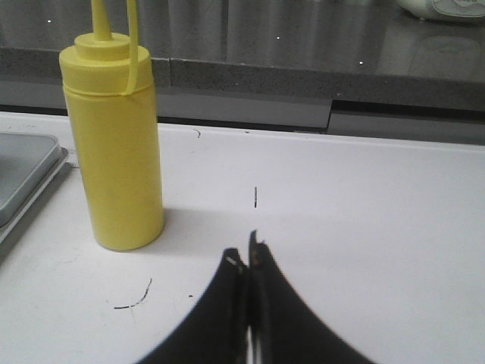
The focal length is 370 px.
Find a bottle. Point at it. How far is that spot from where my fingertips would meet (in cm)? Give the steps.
Where the fingertips would meet: pixel (249, 275), depth ≈ 11.7 cm
Bottle: pixel (108, 86), depth ≈ 23.8 cm
Forward = object depth - fingertip depth = 23.8 - 11.7 = 12.1 cm
Right of the fingertips ≈ -8.6 cm
Down from the fingertips ≈ -8.7 cm
Distance = √(forward² + right² + down²) = √(12.1² + (-8.6)² + (-8.7)²) = 17.2 cm
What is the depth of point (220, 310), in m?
0.078
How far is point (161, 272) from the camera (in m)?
0.310
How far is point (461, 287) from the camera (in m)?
0.317
